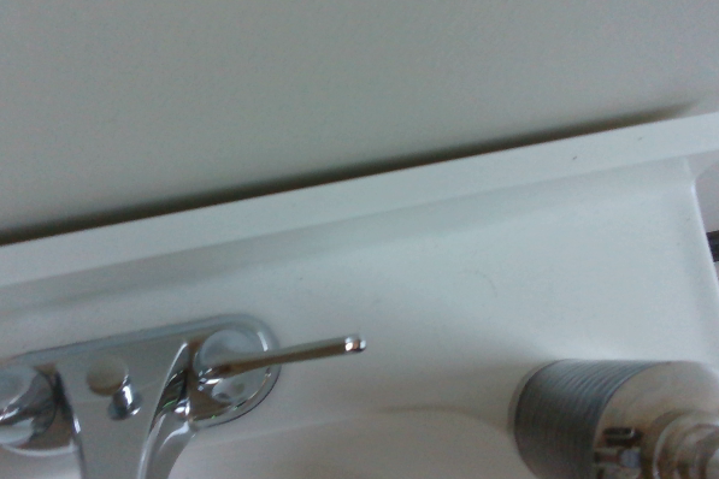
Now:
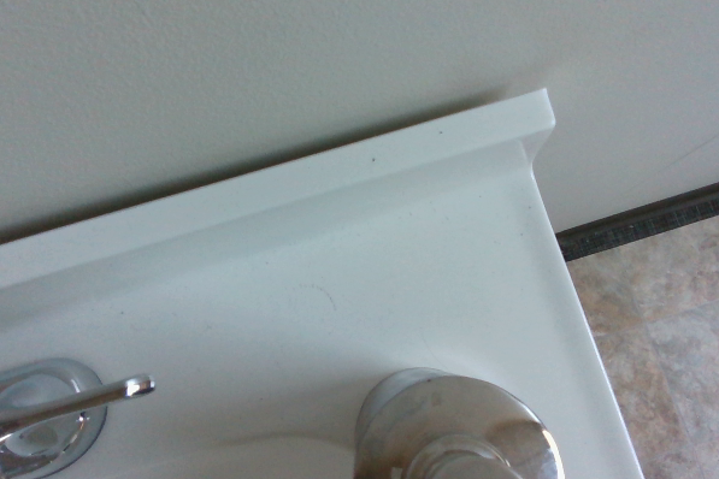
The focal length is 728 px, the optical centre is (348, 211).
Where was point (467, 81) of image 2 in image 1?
[667, 94]
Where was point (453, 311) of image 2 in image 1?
[609, 310]
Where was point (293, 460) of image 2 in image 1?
[449, 432]
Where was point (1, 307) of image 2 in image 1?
[202, 262]
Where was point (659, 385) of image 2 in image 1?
hidden
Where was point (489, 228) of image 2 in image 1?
[648, 235]
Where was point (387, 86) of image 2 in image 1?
[603, 91]
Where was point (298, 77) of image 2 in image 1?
[543, 76]
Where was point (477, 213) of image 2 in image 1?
[638, 220]
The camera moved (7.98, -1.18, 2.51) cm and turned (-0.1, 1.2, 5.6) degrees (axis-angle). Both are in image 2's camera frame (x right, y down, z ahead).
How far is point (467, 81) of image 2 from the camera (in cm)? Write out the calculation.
In image 1: (667, 94)
Lens distortion: small
Without the rotation = (667, 94) rotated by (0.1, -1.2, -5.6) degrees = (636, 64)
Disparity in x = 636 - 467 = 169 px
Pixels from centre = 636 - 348 = 288 px
Depth = (focal length × move right - pixels from centre × move ahead) / disparity = (728 × 7.98 - 288 × 2.51) / 169 = (5809.44 - 722.88) / 169 = 5086.56 / 169 = 30.1 cm
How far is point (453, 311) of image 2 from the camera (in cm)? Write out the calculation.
In image 1: (609, 310)
Lens distortion: small
Without the rotation = (609, 310) rotated by (0.1, -1.2, -5.6) degrees = (600, 283)
Disparity in x = 600 - 453 = 147 px
Pixels from centre = 600 - 348 = 252 px
Depth = (focal length × move right - pixels from centre × move ahead) / disparity = (728 × 7.98 - 252 × 2.51) / 147 = (5809.44 - 632.52) / 147 = 5176.92 / 147 = 35.2 cm
